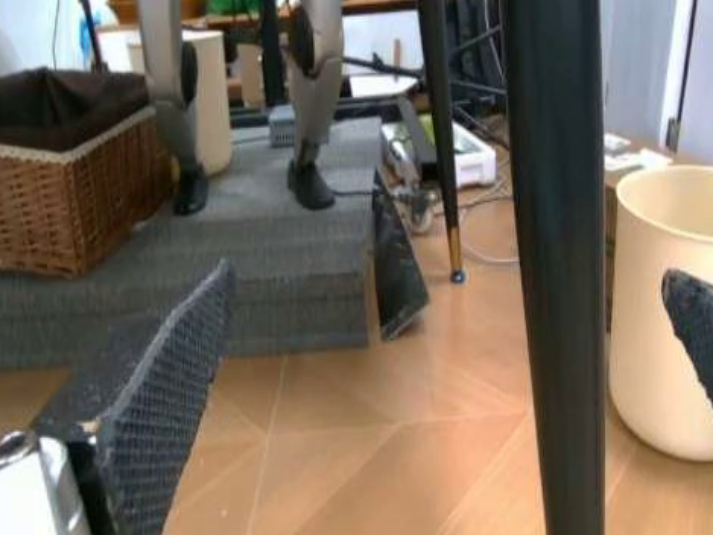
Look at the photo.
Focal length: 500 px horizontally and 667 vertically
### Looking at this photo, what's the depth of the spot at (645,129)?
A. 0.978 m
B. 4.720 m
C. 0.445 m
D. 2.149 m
A

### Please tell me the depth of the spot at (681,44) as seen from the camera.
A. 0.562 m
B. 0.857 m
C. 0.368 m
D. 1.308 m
B

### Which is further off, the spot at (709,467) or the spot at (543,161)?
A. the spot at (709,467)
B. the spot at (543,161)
A

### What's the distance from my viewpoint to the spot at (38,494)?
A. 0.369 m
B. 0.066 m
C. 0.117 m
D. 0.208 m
B

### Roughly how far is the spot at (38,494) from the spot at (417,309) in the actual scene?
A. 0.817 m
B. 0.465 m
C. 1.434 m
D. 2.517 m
A

